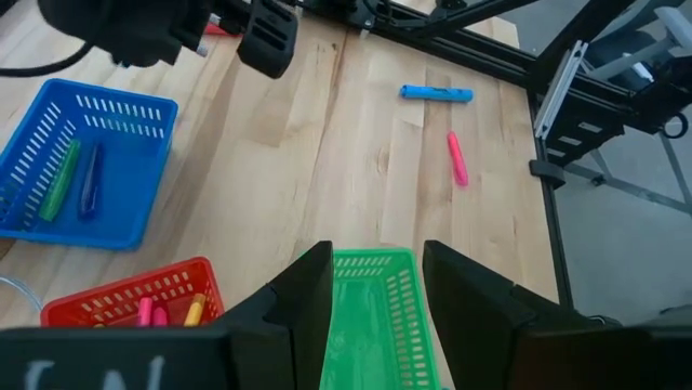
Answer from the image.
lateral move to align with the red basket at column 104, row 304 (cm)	left: 20.3
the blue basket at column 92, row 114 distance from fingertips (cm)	37.6
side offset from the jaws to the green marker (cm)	left: 28.0
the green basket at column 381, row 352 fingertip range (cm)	26.9
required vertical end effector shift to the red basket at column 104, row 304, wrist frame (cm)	down: 11.6
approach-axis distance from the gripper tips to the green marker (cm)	19.9
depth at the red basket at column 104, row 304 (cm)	27.2
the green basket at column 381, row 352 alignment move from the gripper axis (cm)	right: 2.1, down: 20.4
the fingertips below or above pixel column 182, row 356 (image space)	above
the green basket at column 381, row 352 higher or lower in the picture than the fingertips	lower
